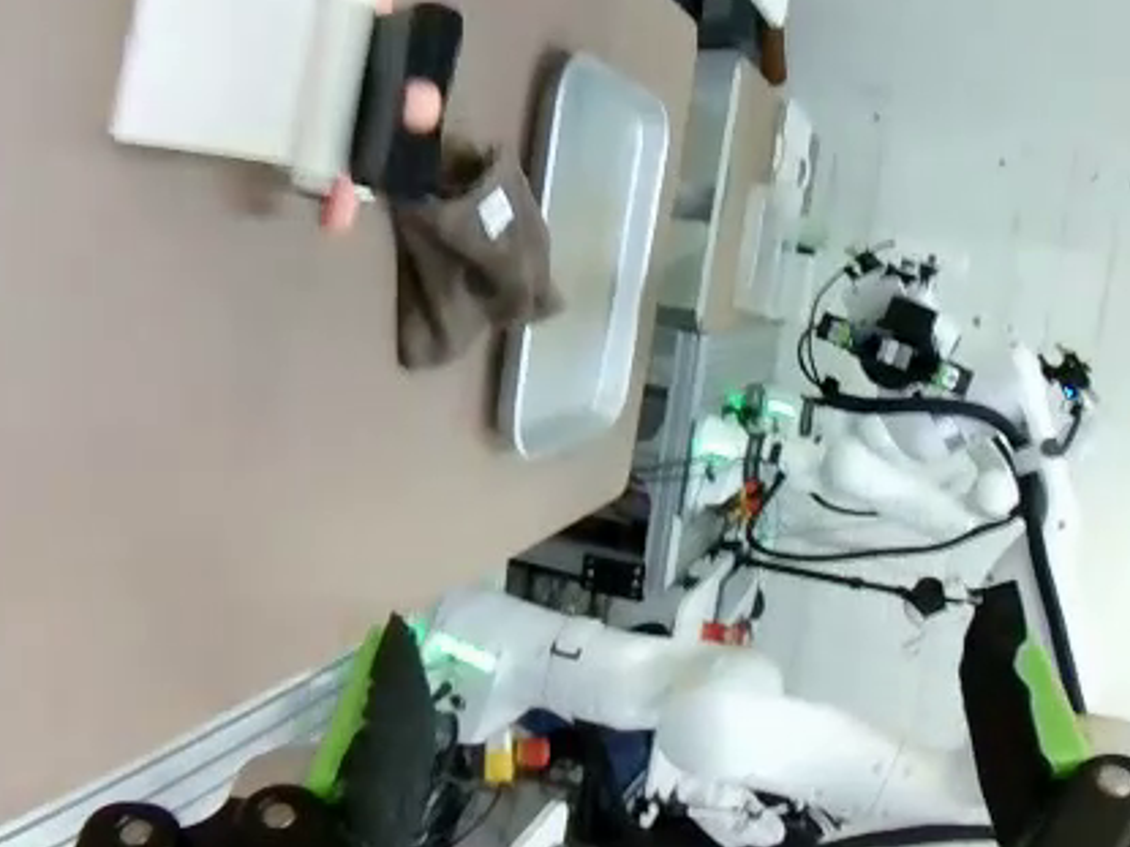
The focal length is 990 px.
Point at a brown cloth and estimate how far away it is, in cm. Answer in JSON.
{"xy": [472, 243], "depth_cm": 65.0}
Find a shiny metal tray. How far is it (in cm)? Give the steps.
Location: (600, 153)
Edges: (554, 452), (612, 72)
Size in pixels = sqrt((612 - 554)**2 + (452 - 72)**2) = 384 px
Actual size ~ 36.0 cm
Depth = focal length * actual size / size in pixels = 990 * 36.0 / 384 = 92.8 cm
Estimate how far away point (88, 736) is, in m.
0.429
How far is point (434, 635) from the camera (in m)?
1.061
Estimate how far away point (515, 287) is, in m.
0.709
